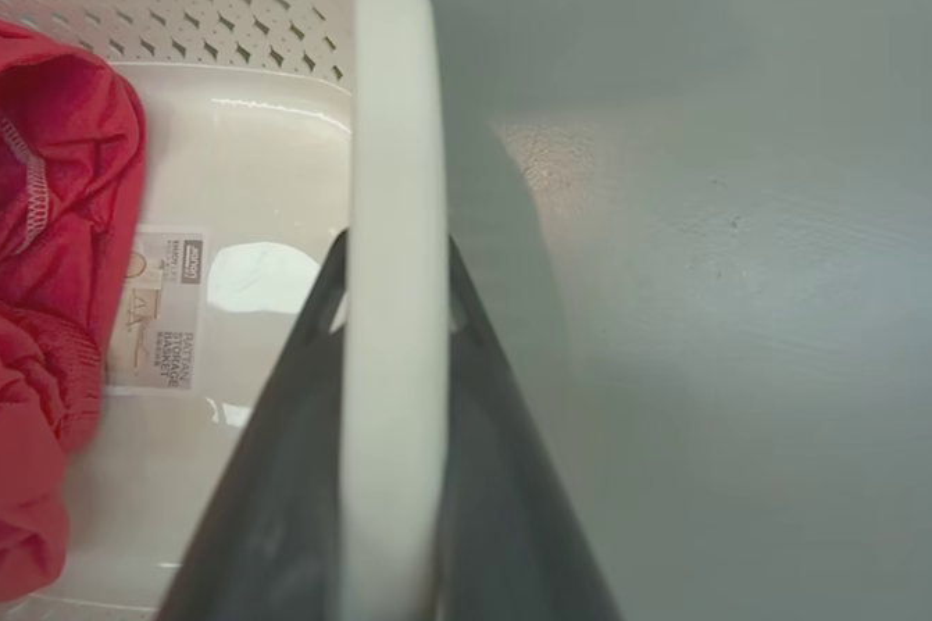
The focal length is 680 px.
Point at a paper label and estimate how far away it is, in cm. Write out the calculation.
Location: (154, 345)
Endpoints: (147, 389), (170, 228)
Apparent span = √((170 - 147)² + (389 - 228)²) = 163 px
True span ≈ 5.7 cm
Depth = focal length · true span / apparent span = 680 · 5.7 / 163 = 23.8 cm
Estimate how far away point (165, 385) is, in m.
0.235
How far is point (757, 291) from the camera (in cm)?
22.0
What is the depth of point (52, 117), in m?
0.228
